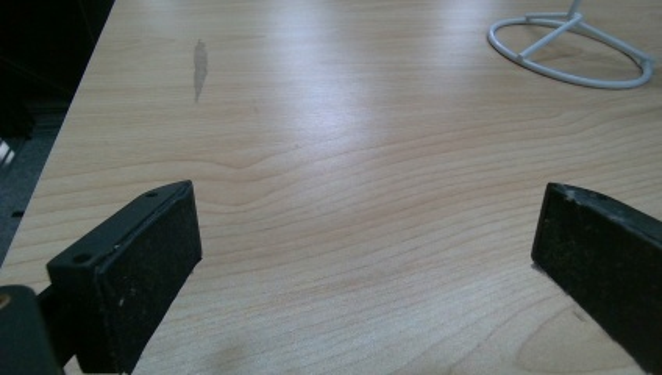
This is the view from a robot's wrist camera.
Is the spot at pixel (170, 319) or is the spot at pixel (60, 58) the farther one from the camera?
spot at pixel (60, 58)
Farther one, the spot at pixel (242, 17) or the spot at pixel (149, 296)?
spot at pixel (242, 17)
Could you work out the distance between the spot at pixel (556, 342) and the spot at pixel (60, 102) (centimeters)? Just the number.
143.5
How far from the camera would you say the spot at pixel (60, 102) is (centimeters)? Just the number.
111.4
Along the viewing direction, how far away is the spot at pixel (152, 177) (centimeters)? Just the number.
16.6
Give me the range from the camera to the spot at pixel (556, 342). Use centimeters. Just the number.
12.4
